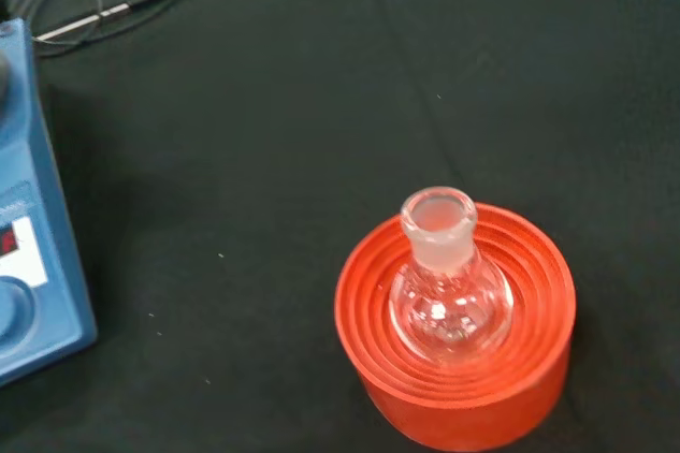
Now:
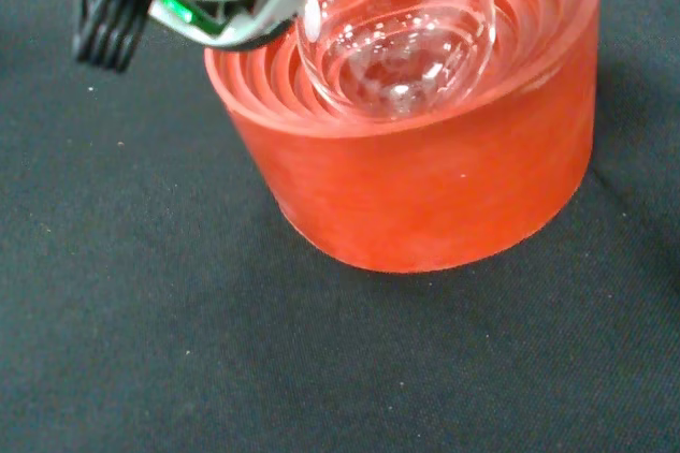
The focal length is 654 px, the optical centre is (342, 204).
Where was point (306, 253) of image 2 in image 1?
[384, 425]
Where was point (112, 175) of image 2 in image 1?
[248, 338]
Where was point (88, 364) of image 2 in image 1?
out of view
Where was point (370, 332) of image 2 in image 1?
out of view
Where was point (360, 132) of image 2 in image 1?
[432, 404]
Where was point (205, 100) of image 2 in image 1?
[309, 281]
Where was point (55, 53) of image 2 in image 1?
[192, 214]
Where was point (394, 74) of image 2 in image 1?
[447, 342]
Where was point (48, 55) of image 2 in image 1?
[187, 215]
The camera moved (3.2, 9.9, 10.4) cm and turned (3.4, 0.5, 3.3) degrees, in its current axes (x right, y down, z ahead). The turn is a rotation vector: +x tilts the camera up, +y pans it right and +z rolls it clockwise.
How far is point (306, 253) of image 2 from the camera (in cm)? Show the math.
Match in image 1: (384, 425)
Lens distortion: small
With the camera's turn undone = (384, 425) rotated by (-3.4, -0.5, -3.3) degrees = (393, 466)
Shift in y = 466 - 253 = 213 px
Pixels from centre = 466 - 204 = 262 px
Depth = (focal length · move down - pixels from centre · move ahead) / shift = (654 · 9.9 - 262 · 10.4) / 213 = (6474.6 - 2724.8) / 213 = 3749.8 / 213 = 17.6 cm
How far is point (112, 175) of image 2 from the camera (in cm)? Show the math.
Match in image 1: (248, 338)
Lens distortion: small
With the camera's turn undone = (248, 338) rotated by (-3.4, -0.5, -3.3) degrees = (250, 385)
Shift in y = 385 - 175 = 210 px
Pixels from centre = 385 - 204 = 181 px
Depth = (focal length · move down - pixels from centre · move ahead) / shift = (654 · 9.9 - 181 · 10.4) / 210 = (6474.6 - 1882.4) / 210 = 4592.2 / 210 = 21.9 cm
